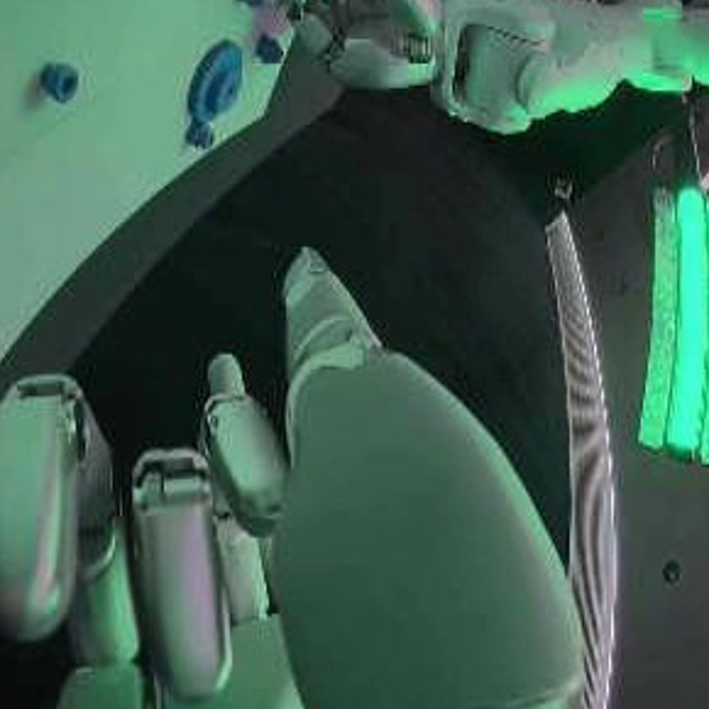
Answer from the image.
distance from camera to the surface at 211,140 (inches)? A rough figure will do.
10 inches.
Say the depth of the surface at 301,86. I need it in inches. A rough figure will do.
It's about 18 inches away.
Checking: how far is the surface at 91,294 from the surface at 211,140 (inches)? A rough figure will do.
It's about 6 inches.
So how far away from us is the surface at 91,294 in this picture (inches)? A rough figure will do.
Maybe 9 inches.
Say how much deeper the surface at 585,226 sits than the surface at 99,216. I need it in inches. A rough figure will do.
The surface at 585,226 sits 84 inches further back.
